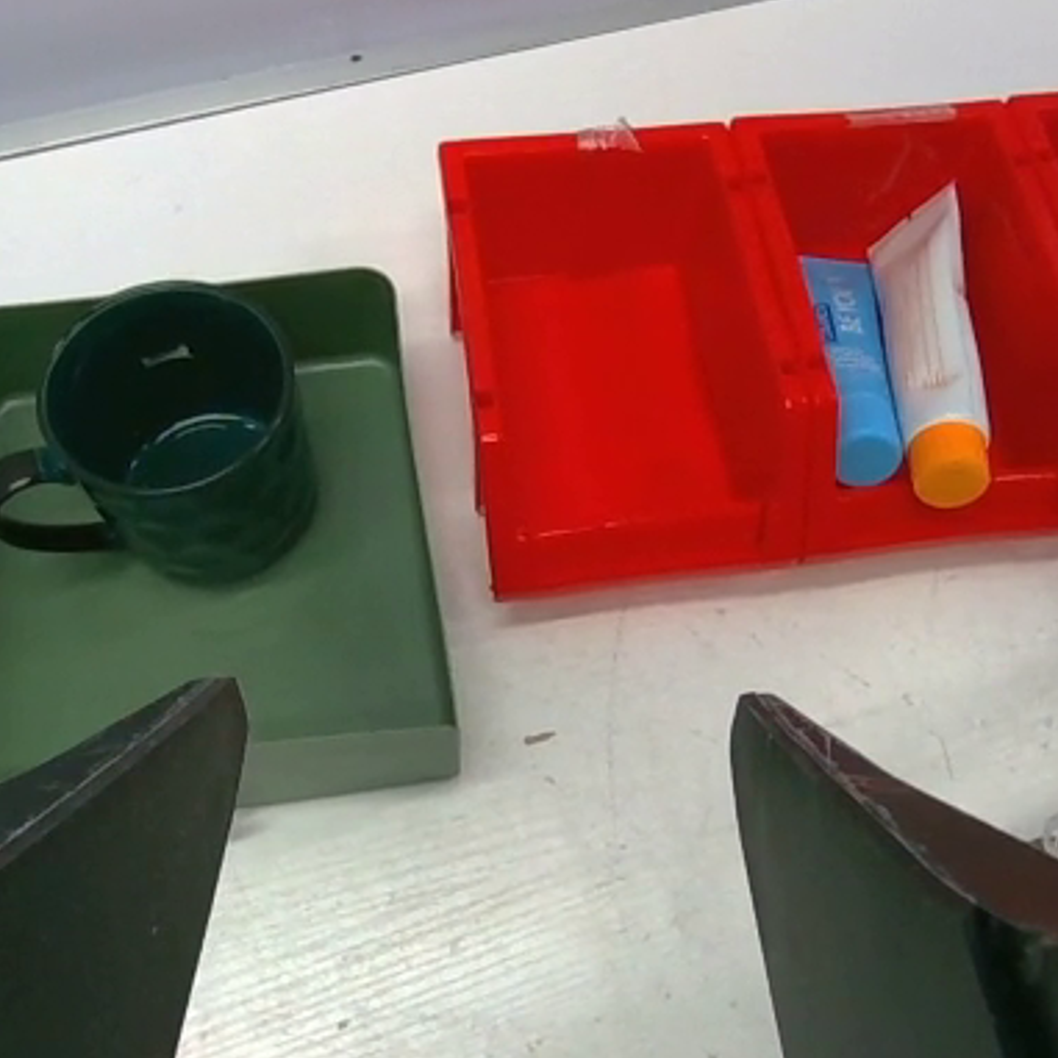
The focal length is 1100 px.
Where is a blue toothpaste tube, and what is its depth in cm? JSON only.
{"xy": [842, 295], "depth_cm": 46.9}
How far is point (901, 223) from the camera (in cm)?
49.1
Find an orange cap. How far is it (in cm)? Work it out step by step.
Pixel: (948, 456)
Edges: (949, 423), (949, 506)
Span in pixels = 506 − 423 = 83 px
Real span ≈ 3.0 cm
Distance = focal length × real span / span in pixels = 1100 × 3.0 / 83 = 39.8 cm
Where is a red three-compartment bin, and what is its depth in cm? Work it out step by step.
Pixel: (651, 387)
Edges: (907, 109), (958, 536)
Span in pixels = √((958 − 907)² + (536 − 109)²) = 430 px
Real span ≈ 17.8 cm
Distance = focal length × real span / span in pixels = 1100 × 17.8 / 430 = 45.5 cm
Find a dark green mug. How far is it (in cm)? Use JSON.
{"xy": [170, 415], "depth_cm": 44.4}
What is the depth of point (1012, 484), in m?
0.41
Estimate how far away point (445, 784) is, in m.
0.41
